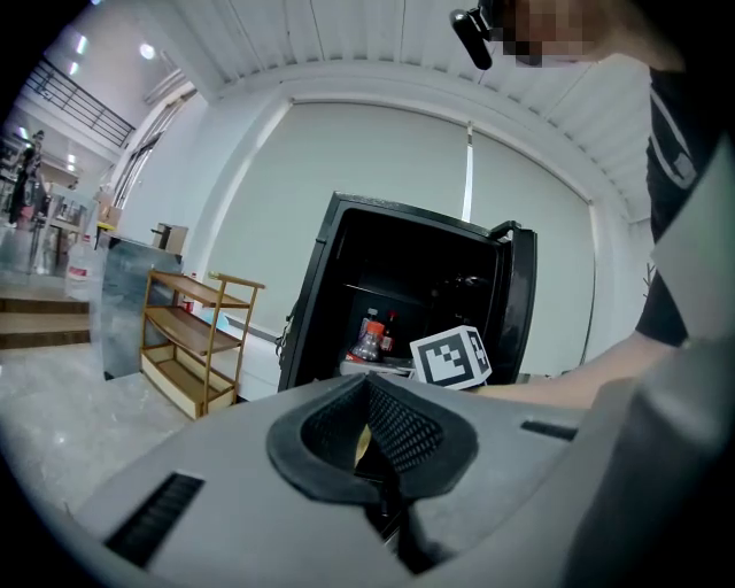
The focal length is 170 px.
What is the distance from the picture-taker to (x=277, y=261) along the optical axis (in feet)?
3.472

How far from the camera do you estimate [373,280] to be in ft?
2.019

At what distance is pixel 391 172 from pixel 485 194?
28.71 inches

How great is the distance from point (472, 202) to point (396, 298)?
1.032 metres

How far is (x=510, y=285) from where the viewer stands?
251 mm

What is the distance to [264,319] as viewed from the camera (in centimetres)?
103.7

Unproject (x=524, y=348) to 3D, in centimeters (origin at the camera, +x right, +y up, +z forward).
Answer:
(26.0, -9.4, 21.9)

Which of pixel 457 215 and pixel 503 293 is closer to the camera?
pixel 503 293

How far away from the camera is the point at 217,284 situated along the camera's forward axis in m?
1.040

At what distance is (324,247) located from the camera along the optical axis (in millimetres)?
318

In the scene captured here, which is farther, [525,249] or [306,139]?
[306,139]

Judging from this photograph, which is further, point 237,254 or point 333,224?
point 237,254

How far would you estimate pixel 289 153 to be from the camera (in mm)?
1120

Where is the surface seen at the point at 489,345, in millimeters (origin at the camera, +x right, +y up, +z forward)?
(222, -97, 267)

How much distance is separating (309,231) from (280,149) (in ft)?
2.888

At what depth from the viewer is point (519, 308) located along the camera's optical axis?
235 mm

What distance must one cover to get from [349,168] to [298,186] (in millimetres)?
396

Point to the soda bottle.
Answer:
(370, 340)
